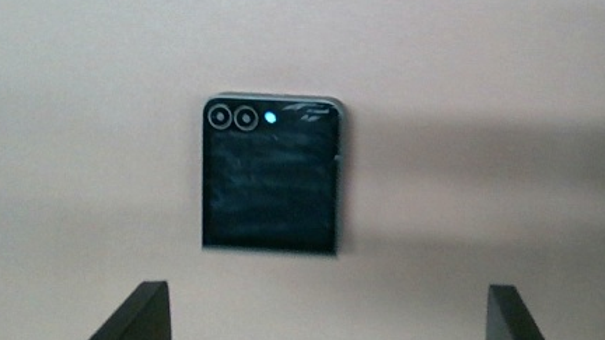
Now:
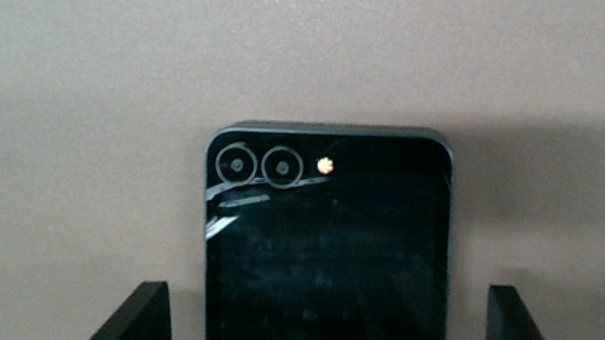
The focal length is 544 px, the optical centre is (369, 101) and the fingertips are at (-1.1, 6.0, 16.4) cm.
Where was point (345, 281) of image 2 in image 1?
[281, 183]
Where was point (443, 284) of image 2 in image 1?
[334, 183]
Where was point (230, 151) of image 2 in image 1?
[216, 109]
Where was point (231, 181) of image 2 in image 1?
[217, 125]
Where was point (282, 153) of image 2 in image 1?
[246, 110]
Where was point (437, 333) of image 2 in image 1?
[333, 213]
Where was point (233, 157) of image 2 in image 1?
[218, 112]
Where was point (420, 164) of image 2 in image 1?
[323, 117]
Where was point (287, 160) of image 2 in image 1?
[249, 114]
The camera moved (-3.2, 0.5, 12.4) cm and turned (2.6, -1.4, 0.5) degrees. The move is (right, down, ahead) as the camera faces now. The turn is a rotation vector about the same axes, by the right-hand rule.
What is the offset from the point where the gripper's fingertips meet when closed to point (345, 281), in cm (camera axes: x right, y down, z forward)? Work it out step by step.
In image 1: (281, 183)
Lens distortion: small
Without the rotation = (281, 183) rotated by (-2.6, 1.4, -0.5) degrees = (295, 209)
Shift in y = 209 - 281 = -72 px
Pixels from centre = 209 - 101 = 108 px
Depth = (focal length * move down - pixels from centre * move ahead) / shift = (544 * 0.5 - 108 * 12.4) / (-72) = (272 - 1339.2) / (-72) = -1067.2 / (-72) = 14.8 cm
Right of the camera = (x - centre x) * depth / focal length = (345 - 369) * 14.8 / 544 = -0.7 cm
Down from the camera = (y - centre y) * depth / focal length = (281 - 101) * 14.8 / 544 = 4.9 cm
From the fingertips = (right, down, depth) - fingertips = (-0.7, 4.9, 14.8) - (-1.1, 6.0, 16.4) = (0.4, -1.1, -1.6) cm
Between the fingers? maybe
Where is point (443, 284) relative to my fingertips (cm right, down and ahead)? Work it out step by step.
In image 1: (334, 183)
Lens distortion: small
Without the rotation = (334, 183) rotated by (-2.6, 1.4, -0.5) degrees = (348, 209)
Shift in x = 348 - 443 = -95 px
Pixels from centre = 348 - 369 = -21 px
Depth = (focal length * move right - pixels from centre * move ahead) / shift = (544 * (-3.2) - (-21) * 12.4) / (-95) = (-1740.8 - (-260.4)) / (-95) = -1480.4 / (-95) = 15.6 cm
Right of the camera = (x - centre x) * depth / focal length = (443 - 369) * 15.6 / 544 = 2.1 cm
Down from the camera = (y - centre y) * depth / focal length = (284 - 101) * 15.6 / 544 = 5.2 cm
From the fingertips = (right, down, depth) - fingertips = (2.1, 5.2, 15.6) - (-1.1, 6.0, 16.4) = (3.2, -0.8, -0.8) cm
Between the fingers? maybe
